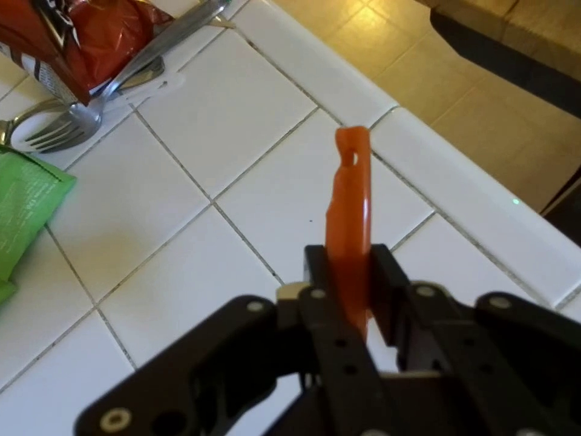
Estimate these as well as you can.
From where this photo was taken, how far away is the counter near [181, 297]? It may not be in the frame, in which case answer "skip".
Answer: 30.4 centimeters
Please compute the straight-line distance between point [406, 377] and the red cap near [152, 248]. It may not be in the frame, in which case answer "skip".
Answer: skip
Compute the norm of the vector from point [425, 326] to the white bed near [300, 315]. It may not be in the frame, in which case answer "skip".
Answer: skip
